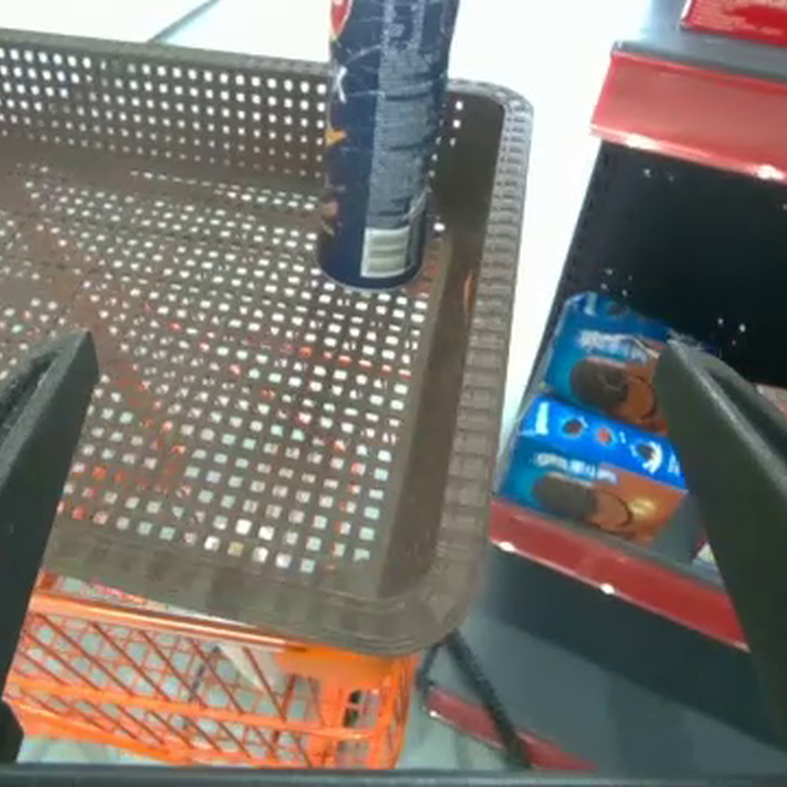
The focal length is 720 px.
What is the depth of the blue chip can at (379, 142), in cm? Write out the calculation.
True span ≈ 5.5 cm
Endpoints: (325, 140), (439, 146)
Span in pixels = sqrt((439 - 325)^2 + (146 - 140)^2) = 114 px
Depth = focal length * true span / span in pixels = 720 * 5.5 / 114 = 34.7 cm
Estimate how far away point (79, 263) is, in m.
0.442
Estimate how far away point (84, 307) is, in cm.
41.7
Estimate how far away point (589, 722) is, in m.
0.920
